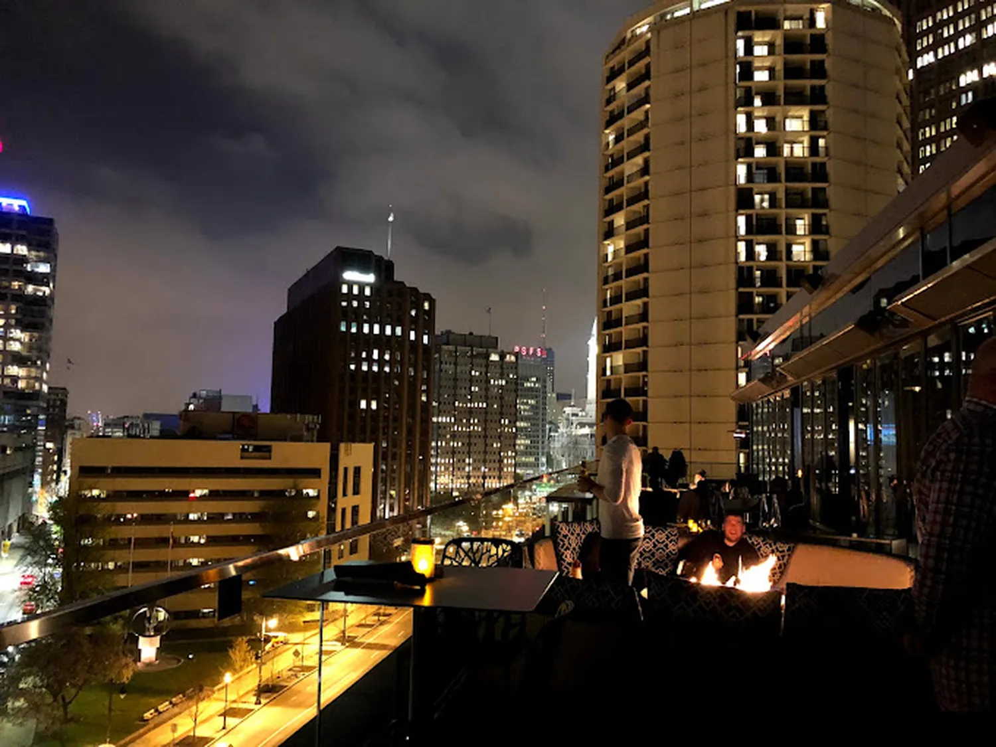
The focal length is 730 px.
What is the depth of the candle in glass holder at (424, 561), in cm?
329.5
